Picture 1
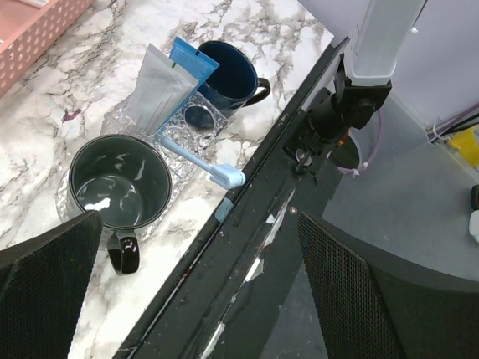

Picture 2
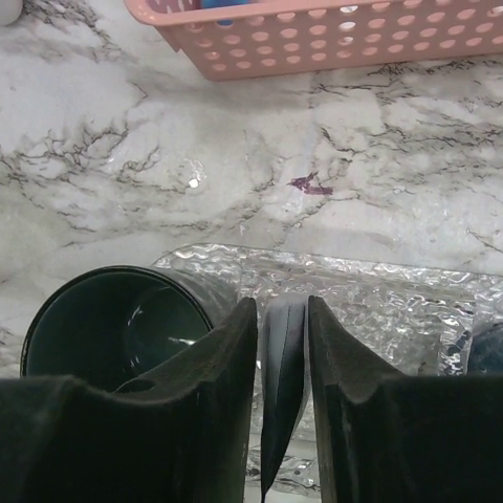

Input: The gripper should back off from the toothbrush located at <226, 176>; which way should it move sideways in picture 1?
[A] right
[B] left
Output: [B]
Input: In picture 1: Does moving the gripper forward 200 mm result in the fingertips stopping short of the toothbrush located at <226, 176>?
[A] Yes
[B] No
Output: [B]
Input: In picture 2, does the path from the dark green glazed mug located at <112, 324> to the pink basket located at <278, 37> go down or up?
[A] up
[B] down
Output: [A]
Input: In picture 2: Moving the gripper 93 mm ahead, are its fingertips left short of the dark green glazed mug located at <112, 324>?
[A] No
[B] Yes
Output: [A]
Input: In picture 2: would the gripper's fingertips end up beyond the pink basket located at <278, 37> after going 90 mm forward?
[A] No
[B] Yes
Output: [A]
